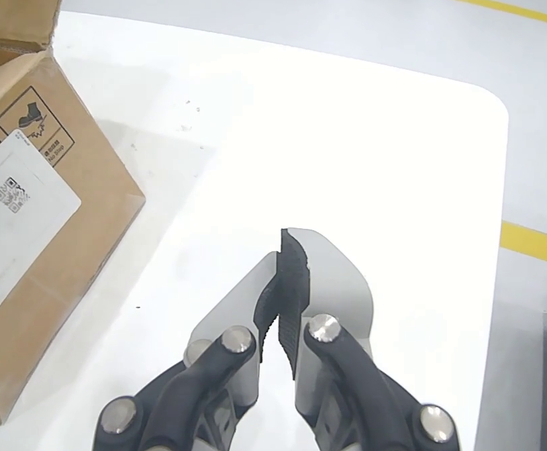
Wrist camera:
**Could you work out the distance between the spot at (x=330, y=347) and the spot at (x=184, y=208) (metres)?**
0.284 metres

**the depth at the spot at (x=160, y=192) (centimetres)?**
35.0 centimetres

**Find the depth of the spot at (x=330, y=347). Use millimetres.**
78 millimetres

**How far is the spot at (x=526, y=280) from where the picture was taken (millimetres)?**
891 millimetres

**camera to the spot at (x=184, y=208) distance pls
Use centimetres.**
33.7 centimetres

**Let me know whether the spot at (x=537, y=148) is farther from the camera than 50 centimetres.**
Yes

